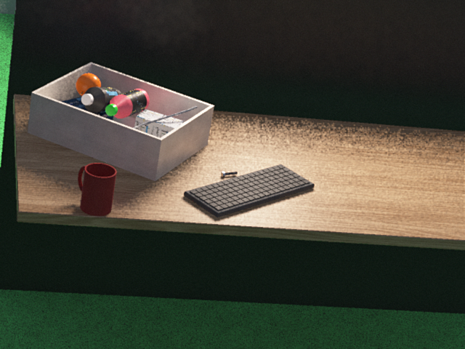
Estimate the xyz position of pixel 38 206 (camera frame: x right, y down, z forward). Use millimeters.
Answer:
(-474, 77, 3345)

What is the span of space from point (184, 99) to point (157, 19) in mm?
382

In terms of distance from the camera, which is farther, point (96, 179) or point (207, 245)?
point (207, 245)

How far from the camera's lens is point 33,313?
431.3 cm

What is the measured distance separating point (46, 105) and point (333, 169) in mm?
812

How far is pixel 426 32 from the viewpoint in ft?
13.83

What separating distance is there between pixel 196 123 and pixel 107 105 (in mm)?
248

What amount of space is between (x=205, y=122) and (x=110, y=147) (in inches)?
11.86

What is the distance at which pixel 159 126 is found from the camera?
368.3 centimetres

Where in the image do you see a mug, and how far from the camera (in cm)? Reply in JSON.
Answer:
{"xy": [96, 188], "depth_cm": 331.3}

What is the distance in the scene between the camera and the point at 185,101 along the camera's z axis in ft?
12.43

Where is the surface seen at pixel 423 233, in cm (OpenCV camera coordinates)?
(49.7, 15.4, 354.3)

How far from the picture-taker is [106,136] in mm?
3584

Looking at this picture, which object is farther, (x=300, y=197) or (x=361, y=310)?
(x=361, y=310)

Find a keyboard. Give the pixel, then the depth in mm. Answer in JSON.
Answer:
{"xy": [248, 190], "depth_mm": 3567}

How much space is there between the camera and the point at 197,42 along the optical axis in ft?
13.50

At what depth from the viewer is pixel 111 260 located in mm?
4422

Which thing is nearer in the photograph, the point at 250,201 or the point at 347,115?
the point at 250,201

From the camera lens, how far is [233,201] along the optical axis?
3494mm
